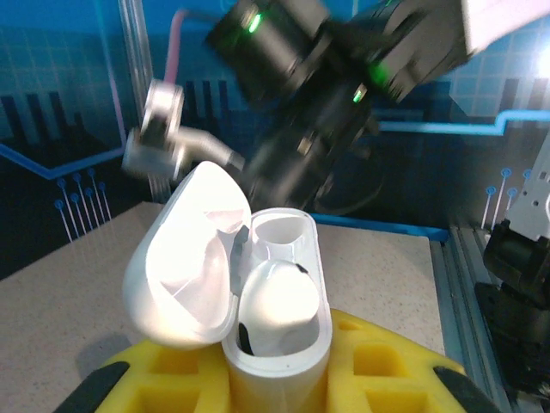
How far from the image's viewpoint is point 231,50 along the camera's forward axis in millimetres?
206

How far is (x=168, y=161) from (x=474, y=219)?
683mm

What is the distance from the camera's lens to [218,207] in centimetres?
8.6

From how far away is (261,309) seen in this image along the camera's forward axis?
62 millimetres

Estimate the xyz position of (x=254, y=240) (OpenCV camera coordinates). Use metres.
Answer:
(-0.006, 0.010, 0.093)

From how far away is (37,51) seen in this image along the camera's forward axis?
594mm

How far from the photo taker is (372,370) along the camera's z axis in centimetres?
7.0

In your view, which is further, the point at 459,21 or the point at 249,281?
the point at 459,21

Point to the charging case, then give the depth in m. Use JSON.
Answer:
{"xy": [288, 371], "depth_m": 0.056}

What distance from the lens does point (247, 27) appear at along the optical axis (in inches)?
7.75

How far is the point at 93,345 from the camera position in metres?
0.43

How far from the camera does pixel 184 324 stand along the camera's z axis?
0.170 feet

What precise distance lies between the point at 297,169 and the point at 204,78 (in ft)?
2.12

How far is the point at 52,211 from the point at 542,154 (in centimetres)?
78.2

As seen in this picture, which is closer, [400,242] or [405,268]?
[405,268]

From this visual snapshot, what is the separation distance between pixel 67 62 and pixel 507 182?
2.928ft

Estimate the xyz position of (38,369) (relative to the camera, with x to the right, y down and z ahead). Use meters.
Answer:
(-0.286, 0.197, 0.400)

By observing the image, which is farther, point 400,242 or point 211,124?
point 211,124
